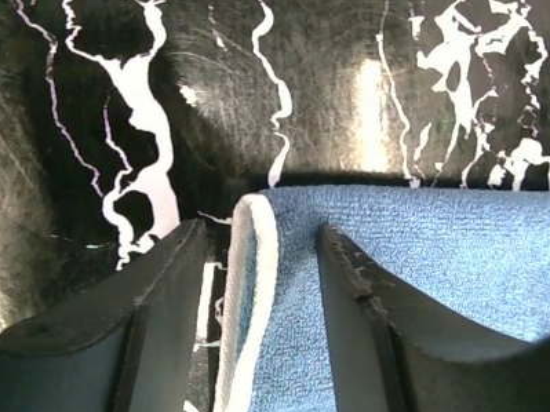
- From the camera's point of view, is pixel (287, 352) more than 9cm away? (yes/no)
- yes
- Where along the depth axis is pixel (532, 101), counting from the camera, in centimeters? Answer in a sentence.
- The distance between the lens and pixel (532, 101) is 18.4cm.
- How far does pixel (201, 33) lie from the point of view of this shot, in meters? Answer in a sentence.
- In this image, the depth of pixel (201, 33) is roughly 0.136m.
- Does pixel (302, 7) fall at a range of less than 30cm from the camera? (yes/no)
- yes
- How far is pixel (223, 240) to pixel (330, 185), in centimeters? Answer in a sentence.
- The vector from pixel (223, 240) to pixel (330, 185) has a length of 3.6cm.
